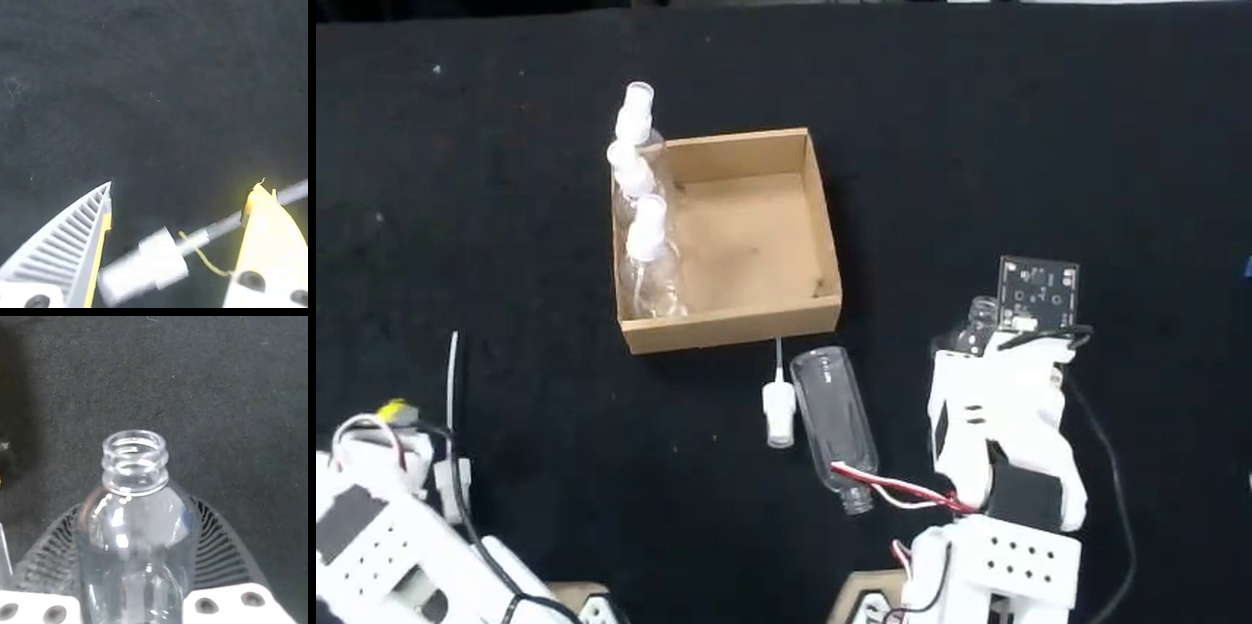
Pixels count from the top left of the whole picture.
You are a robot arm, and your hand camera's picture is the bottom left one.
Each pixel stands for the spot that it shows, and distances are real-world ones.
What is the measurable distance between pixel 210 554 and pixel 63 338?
0.725ft

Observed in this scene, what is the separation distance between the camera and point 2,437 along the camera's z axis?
8.34 inches

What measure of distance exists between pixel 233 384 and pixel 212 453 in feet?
0.207

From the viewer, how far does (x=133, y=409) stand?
0.224 metres

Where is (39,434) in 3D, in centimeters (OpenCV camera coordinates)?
(-8.5, -2.6, 21.4)

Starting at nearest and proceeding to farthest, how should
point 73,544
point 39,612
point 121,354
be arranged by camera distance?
1. point 39,612
2. point 73,544
3. point 121,354

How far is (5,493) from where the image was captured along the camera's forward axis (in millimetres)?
199

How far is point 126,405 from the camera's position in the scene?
225 millimetres

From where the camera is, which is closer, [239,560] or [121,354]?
[239,560]

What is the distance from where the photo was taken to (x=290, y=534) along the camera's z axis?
0.197 metres

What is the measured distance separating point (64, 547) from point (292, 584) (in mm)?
152

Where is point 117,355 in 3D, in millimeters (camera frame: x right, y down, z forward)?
(-30, -95, 240)

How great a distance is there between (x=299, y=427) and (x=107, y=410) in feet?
0.486

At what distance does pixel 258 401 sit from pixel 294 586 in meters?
0.135

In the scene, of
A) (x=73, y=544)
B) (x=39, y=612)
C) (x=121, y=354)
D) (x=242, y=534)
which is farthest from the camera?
(x=121, y=354)

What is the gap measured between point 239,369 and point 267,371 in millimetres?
23

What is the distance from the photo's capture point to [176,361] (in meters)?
0.240

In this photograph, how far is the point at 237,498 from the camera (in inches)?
8.04

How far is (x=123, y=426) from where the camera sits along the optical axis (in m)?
0.219

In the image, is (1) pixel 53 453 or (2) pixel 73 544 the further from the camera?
(1) pixel 53 453

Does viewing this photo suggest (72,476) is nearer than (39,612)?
No

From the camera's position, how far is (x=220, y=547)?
102 mm

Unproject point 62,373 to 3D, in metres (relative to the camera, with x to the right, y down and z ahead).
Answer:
(-0.073, -0.077, 0.232)
